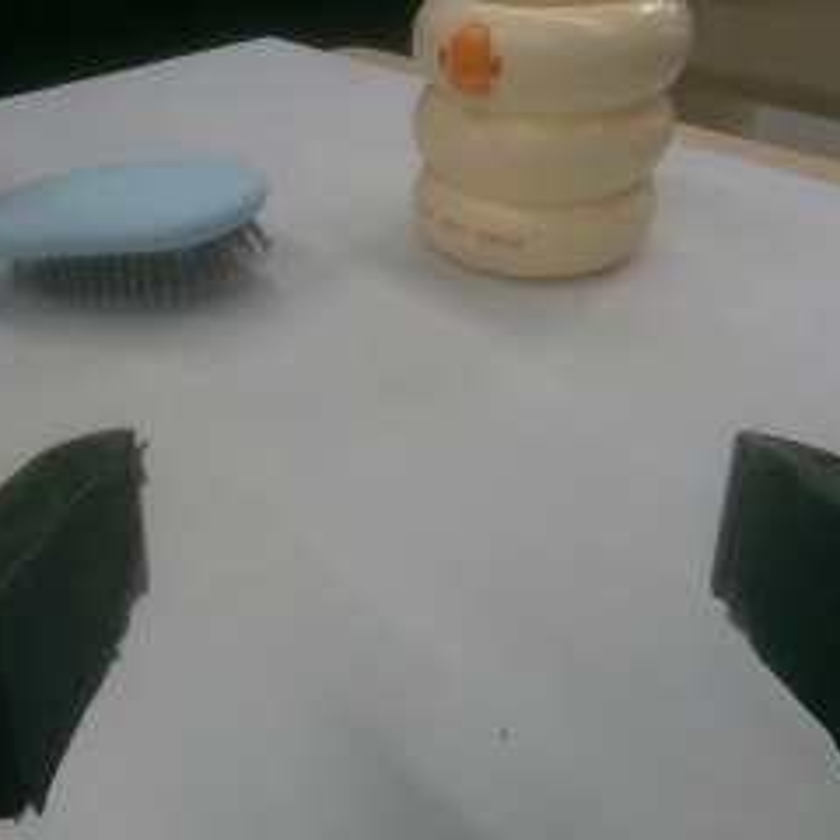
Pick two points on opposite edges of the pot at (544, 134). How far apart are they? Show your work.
Actual size ~ 9.5 cm
Edge pixels: (418, 140), (670, 140)
Size in the image = 670 - 418 = 252 px
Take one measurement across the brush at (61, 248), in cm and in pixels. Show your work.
Actual size ~ 4.9 cm
Edge pixels: (56, 177), (66, 303)
Size in the image = sqrt((66 - 56)**2 + (303 - 177)**2) = 126 px
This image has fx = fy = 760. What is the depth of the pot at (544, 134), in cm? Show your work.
Distance from the camera = focal length * actual size / size in the image = 760 * 9.5 / 252 = 28.7 cm
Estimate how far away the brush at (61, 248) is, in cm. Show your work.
Distance from the camera = focal length * actual size / size in the image = 760 * 4.9 / 126 = 29.6 cm
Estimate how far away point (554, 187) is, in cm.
28.0
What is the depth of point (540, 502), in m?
0.22
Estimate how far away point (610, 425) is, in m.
0.24
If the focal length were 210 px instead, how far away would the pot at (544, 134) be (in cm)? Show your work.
Distance from the camera = focal length * actual size / size in the image = 210 * 9.5 / 252 = 7.9 cm
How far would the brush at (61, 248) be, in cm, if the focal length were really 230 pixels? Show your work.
Distance from the camera = focal length * actual size / size in the image = 230 * 4.9 / 126 = 8.9 cm
